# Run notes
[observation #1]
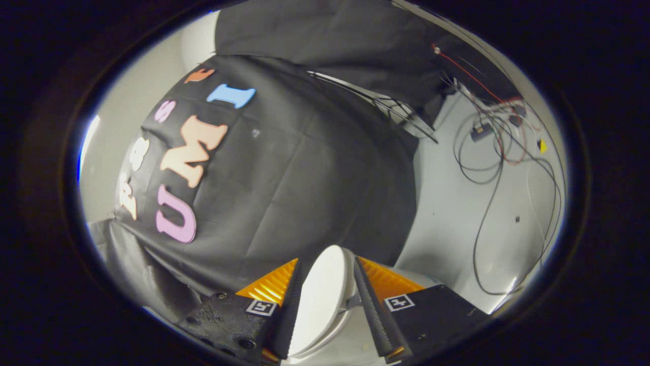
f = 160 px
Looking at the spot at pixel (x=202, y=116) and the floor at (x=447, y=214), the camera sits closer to the floor at (x=447, y=214).
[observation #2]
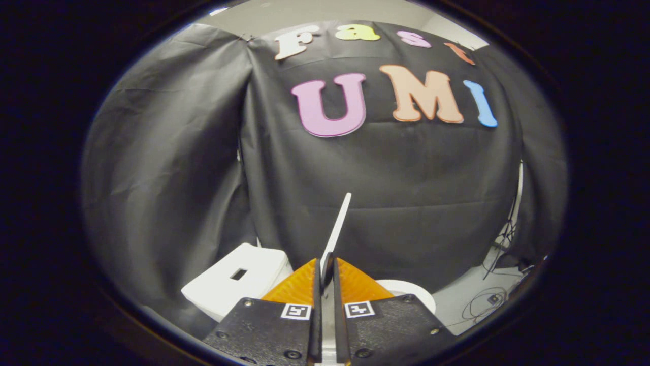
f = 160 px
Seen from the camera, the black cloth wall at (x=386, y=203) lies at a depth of 56 centimetres.
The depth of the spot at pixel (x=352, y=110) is 56 centimetres.
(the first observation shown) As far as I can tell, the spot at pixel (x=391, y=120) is 71 centimetres from the camera.
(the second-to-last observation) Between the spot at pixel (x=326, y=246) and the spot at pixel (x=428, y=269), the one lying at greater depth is the spot at pixel (x=326, y=246).
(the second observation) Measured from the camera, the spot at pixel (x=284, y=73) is 60 centimetres away.
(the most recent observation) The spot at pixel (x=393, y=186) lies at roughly 55 centimetres from the camera.
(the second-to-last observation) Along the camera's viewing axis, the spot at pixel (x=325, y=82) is 66 centimetres out.
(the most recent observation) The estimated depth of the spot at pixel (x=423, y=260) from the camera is 54 centimetres.
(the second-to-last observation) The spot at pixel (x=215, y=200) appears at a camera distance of 59 centimetres.
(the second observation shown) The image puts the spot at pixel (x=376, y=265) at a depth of 58 centimetres.
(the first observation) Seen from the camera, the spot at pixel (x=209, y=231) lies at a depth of 58 centimetres.
